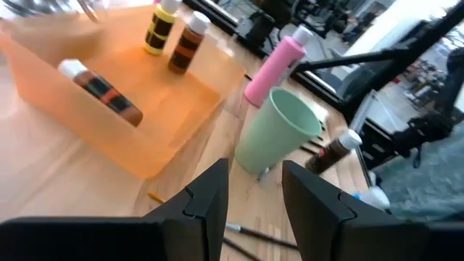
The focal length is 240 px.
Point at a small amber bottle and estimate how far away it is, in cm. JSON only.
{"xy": [192, 36], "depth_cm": 36.1}
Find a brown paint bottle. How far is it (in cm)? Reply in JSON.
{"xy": [71, 67], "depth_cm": 25.3}
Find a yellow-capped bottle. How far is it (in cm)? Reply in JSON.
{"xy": [164, 15], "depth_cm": 35.6}
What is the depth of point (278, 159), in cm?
31.4
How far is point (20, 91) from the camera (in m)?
0.23
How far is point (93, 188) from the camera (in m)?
0.21
